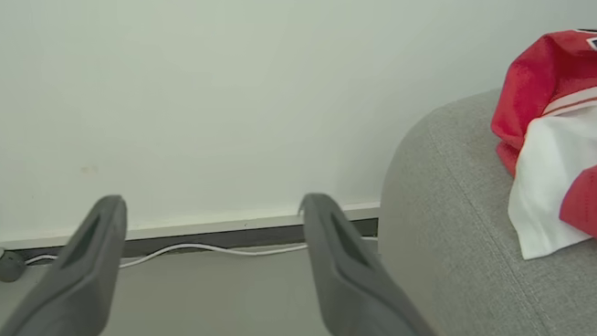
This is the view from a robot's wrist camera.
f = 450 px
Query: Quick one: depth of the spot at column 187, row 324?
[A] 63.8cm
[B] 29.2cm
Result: A
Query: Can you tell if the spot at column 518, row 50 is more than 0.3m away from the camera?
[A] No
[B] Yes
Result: B
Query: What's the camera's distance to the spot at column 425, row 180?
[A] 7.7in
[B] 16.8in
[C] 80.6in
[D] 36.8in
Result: B
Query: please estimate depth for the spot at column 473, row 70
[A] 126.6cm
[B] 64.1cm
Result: B
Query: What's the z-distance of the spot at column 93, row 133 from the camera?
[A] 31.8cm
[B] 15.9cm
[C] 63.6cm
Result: C
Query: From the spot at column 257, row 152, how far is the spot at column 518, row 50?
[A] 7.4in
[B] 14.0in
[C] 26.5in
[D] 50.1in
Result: B
